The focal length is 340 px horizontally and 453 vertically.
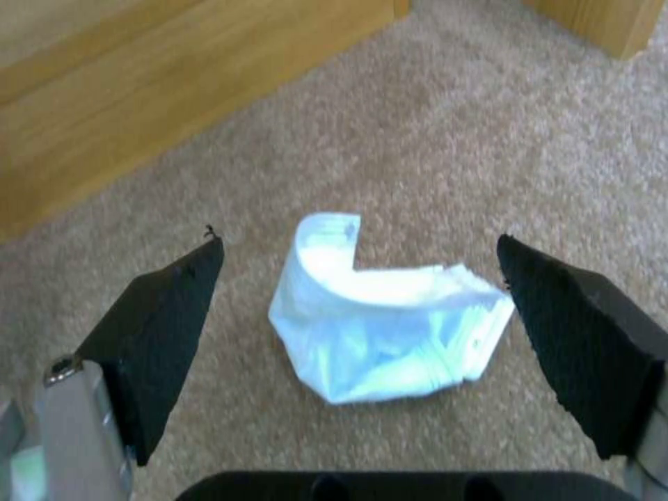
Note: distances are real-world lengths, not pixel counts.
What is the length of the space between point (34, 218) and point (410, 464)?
1.121 ft

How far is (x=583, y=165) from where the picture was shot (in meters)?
0.21

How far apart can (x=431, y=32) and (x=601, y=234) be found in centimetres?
20.2

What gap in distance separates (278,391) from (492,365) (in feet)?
0.37

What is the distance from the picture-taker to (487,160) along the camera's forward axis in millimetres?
236

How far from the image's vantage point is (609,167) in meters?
0.21

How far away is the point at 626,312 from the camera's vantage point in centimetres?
7.7

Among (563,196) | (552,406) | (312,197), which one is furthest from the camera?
(312,197)

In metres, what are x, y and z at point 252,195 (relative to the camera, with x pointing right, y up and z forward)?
(-0.065, 0.033, 0.263)

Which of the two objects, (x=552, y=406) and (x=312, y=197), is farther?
(x=312, y=197)

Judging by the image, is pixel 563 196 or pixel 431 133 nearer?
pixel 563 196

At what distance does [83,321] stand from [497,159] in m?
0.30

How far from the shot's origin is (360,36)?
331mm

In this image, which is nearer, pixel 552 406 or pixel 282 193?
pixel 552 406

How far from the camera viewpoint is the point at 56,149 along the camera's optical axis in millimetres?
275

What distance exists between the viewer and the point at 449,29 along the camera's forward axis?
1.016 ft

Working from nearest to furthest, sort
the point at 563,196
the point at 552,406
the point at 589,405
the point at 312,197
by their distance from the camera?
the point at 589,405, the point at 552,406, the point at 563,196, the point at 312,197

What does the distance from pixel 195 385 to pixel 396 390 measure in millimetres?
119

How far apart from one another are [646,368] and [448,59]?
10.67 inches

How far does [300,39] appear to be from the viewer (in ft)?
1.02

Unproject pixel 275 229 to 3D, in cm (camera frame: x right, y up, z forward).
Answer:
(-4.4, 1.2, 24.3)

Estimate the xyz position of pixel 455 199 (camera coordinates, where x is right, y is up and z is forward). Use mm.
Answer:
(81, 26, 227)

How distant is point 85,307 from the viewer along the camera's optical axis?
0.24m
